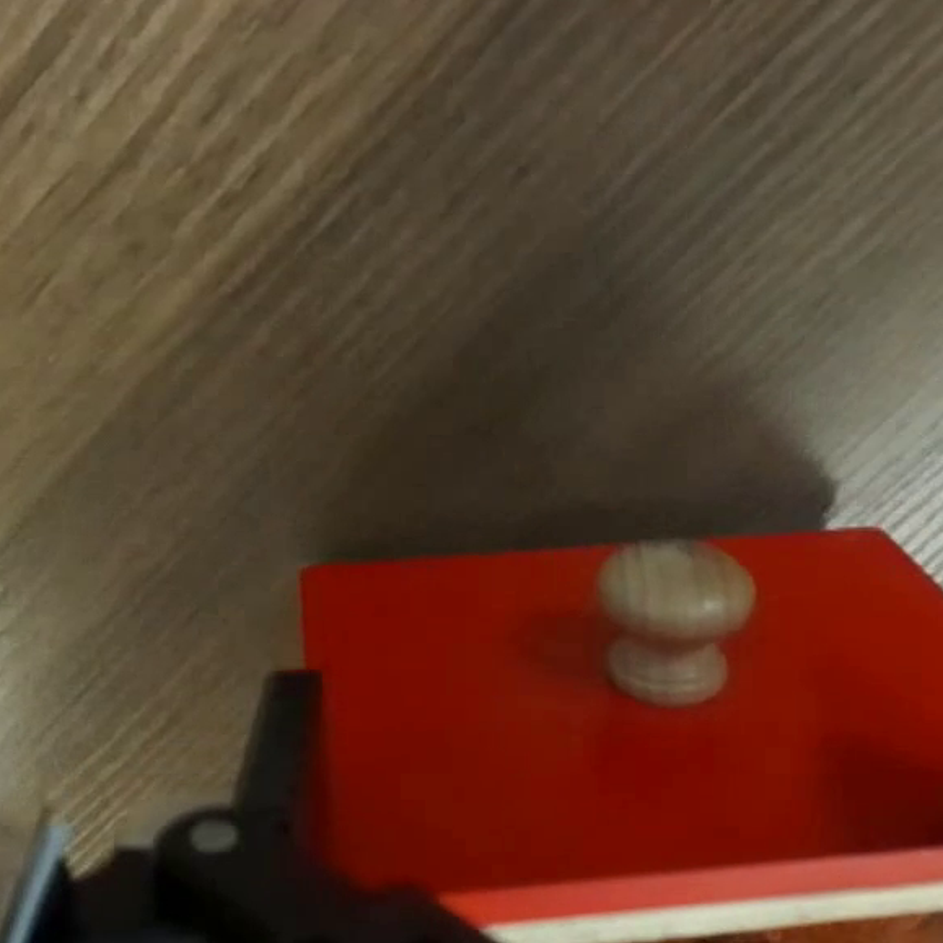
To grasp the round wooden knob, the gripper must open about 19 mm.
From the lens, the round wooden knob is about 180 mm away.
